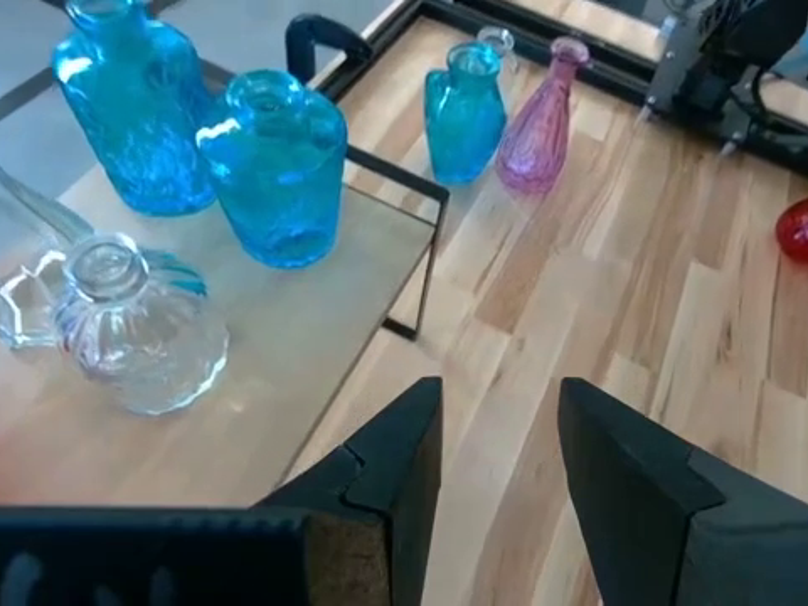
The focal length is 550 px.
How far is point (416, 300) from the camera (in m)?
0.481
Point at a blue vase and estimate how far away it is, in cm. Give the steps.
Location: (125, 59)
Edge pixels: (84, 125), (200, 77)
Apparent size = √((200 - 84)² + (125 - 77)²) = 126 px
True size ≈ 5.9 cm
Distance = focal length × true size / apparent size = 550 × 5.9 / 126 = 25.8 cm
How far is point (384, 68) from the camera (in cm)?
63.4
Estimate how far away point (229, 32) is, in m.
1.914
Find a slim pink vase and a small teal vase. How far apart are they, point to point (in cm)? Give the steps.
Slim pink vase: at (532, 152), depth ≈ 53.6 cm
Small teal vase: at (271, 140), depth ≈ 24.4 cm
Gap in the image plane ≈ 17.4 cm
Depth gap = 53.6 - 24.4 = 29.2 cm
Distance = √(gap in the image plane² + depth gap²) = √(17.4² + 29.2²) = 34.0 cm
